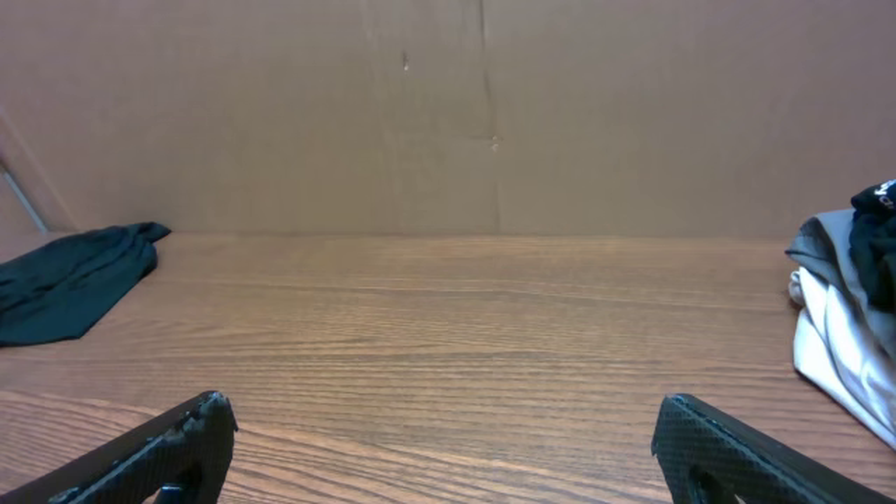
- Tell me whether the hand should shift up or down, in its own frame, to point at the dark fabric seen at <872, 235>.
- down
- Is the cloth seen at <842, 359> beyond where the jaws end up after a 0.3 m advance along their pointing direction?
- nope
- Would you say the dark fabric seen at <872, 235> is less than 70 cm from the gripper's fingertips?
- yep
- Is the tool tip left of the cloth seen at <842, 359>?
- yep
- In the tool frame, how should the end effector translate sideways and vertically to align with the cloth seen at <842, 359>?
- right 0.279 m, down 0.130 m
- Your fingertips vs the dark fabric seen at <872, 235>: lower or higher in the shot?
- lower
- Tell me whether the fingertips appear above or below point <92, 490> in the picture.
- above
